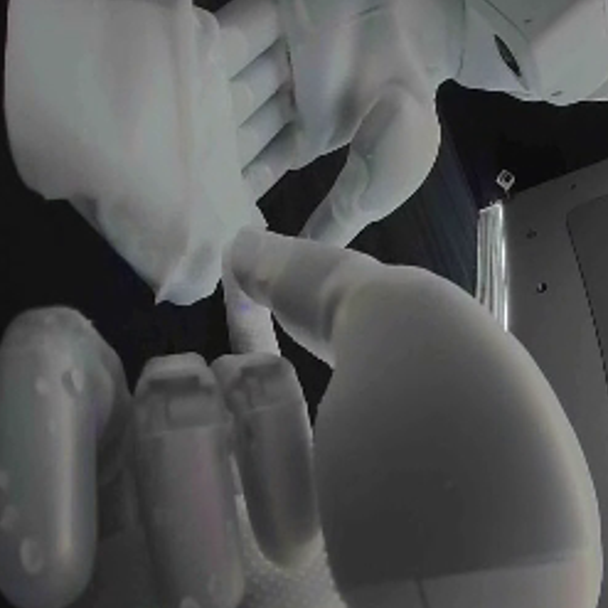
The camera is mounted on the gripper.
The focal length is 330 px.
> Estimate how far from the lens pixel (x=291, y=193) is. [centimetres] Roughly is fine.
88 centimetres
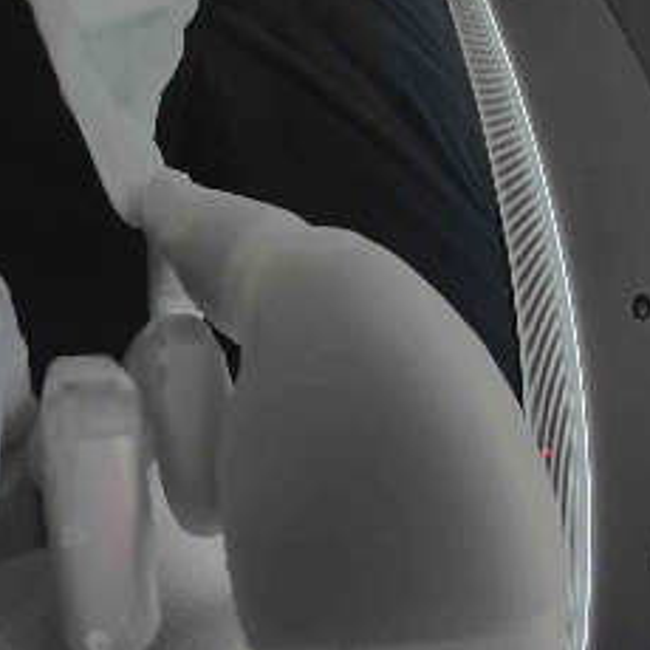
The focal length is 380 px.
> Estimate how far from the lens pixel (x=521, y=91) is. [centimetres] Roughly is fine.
151 centimetres
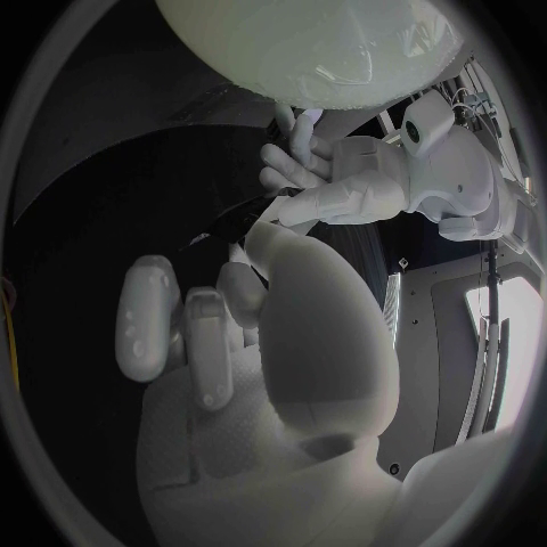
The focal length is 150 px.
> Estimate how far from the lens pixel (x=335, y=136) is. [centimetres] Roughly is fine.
45 centimetres
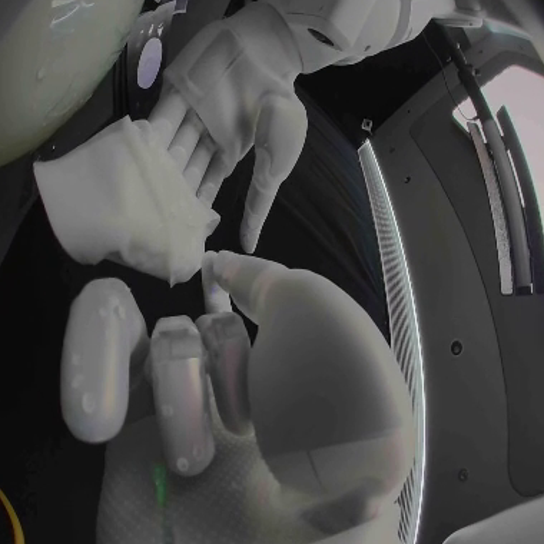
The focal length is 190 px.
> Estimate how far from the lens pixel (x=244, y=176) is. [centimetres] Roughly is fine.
89 centimetres
